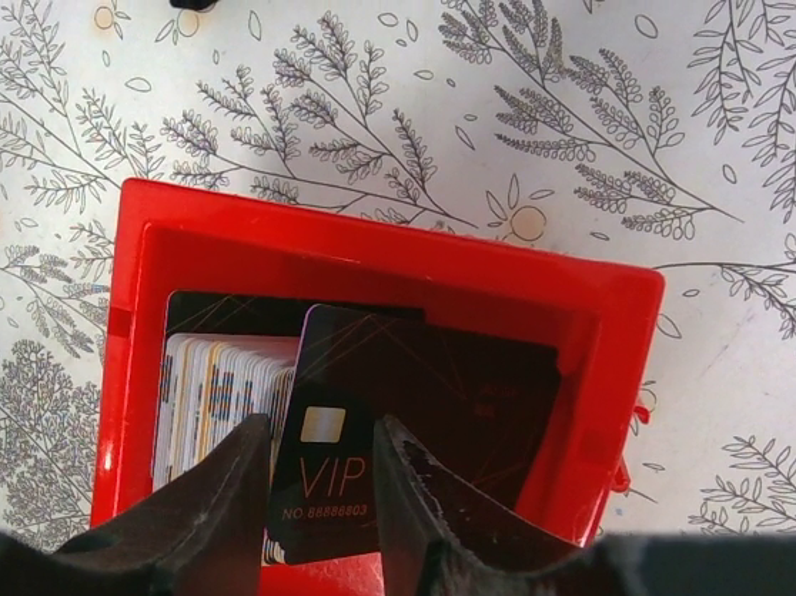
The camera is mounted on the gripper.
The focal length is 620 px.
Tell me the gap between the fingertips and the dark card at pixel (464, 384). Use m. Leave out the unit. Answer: 0.038
